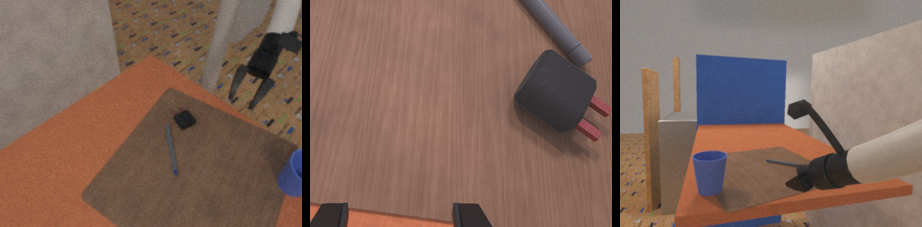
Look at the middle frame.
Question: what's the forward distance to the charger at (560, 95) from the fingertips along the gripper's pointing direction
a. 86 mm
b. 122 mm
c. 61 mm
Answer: a.

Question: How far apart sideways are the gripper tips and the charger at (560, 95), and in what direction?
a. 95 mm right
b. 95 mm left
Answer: a.

